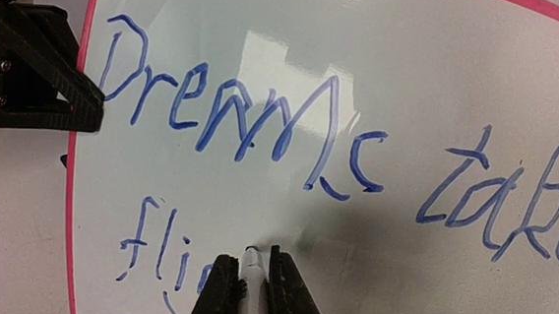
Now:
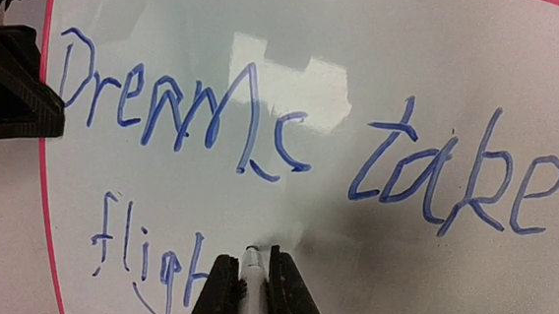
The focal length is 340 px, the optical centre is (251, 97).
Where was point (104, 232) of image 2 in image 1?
[137, 238]
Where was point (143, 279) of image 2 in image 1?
[176, 289]
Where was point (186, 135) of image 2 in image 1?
[251, 145]
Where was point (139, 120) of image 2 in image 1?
[196, 124]
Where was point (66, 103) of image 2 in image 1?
[107, 97]
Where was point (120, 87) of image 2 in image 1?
[176, 85]
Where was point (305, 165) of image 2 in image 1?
[378, 186]
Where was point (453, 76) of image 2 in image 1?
[526, 109]
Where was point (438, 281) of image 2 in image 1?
[484, 303]
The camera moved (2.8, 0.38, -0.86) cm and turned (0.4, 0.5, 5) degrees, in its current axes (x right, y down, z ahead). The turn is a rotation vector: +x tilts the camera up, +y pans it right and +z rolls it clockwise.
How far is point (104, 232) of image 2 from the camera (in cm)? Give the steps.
In image 1: (137, 238)
Lens distortion: too large to triangulate
Estimated depth ≈ 16.7 cm
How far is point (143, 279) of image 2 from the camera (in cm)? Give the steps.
In image 1: (176, 289)
Lens distortion: too large to triangulate
Estimated depth ≈ 16.1 cm
